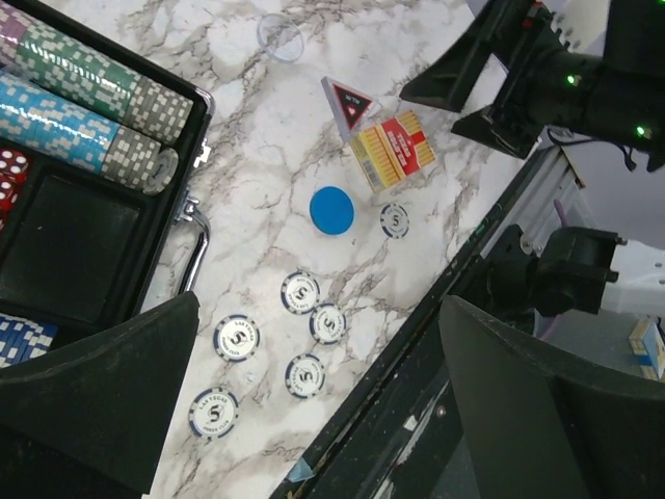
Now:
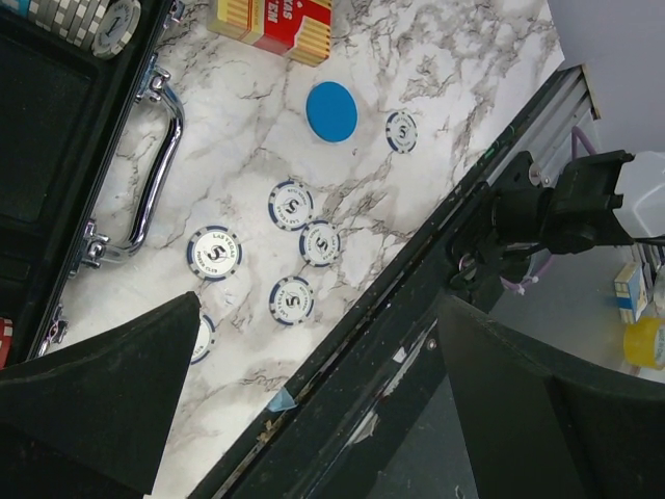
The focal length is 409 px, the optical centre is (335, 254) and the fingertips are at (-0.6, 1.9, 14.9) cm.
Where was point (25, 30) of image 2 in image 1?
[96, 182]
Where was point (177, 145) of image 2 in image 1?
[205, 251]
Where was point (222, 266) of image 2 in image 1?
[243, 349]
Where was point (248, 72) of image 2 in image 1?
[260, 187]
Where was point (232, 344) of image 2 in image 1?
[253, 418]
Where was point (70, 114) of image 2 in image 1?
[124, 237]
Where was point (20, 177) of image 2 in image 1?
[87, 288]
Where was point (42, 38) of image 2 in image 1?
[107, 186]
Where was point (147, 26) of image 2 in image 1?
[182, 169]
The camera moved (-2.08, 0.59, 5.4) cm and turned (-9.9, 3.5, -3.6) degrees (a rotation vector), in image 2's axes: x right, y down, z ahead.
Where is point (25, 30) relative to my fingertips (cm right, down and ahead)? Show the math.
Match in image 1: (96, 182)
Lens distortion: small
Corrected for the turn = (96, 182) rotated by (9.9, -3.5, 3.6) degrees = (55, 84)
Shift in y = 84 - 30 = 54 px
Pixels from centre = 84 - 254 = -170 px
Depth = (focal length × move down - pixels from centre × move ahead) / shift = (409 × 0.59 - (-170) × 5.4) / 54 = (241.31 - (-918)) / 54 = 1159.31 / 54 = 21.5 cm
Right of the camera ≈ -16.5 cm
Down from the camera ≈ -11.9 cm
Offset = (right, down, depth) - fingertips = (-16.5, -11.9, 21.5) - (-0.6, 1.9, 14.9) = (-15.9, -13.8, 6.6) cm
Is that point where the fingertips would close? no
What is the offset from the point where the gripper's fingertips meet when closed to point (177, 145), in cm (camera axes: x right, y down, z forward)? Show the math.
Match in image 1: (205, 251)
Lens distortion: small, but there's too little parallax to triangulate reliably
Depth ≈ 27.0 cm
Right of the camera = (x - centre x) × depth / focal length = (177 - 335) × 27.0 / 409 = -10.4 cm
Down from the camera = (y - centre y) × depth / focal length = (145 - 254) × 27.0 / 409 = -7.2 cm
Offset = (right, down, depth) - fingertips = (-10.4, -7.2, 27.0) - (-0.6, 1.9, 14.9) = (-9.8, -9.1, 12.1) cm
Is that point where the fingertips would close? no
